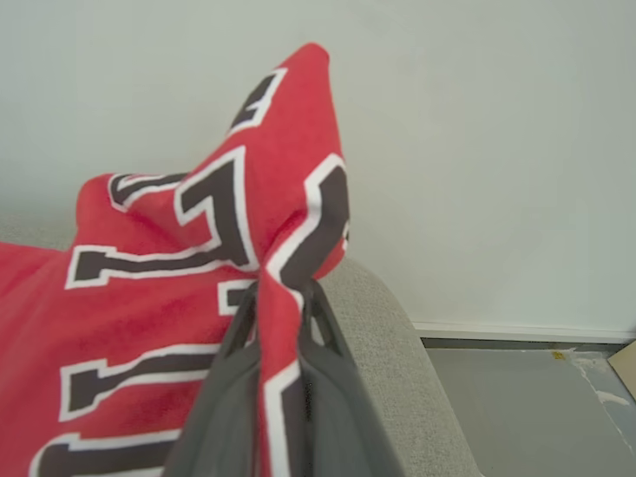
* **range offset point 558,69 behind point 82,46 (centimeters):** 8.9
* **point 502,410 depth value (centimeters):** 66.7
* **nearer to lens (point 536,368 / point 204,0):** point 204,0
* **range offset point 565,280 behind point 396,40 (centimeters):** 26.3
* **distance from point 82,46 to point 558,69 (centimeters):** 40.0
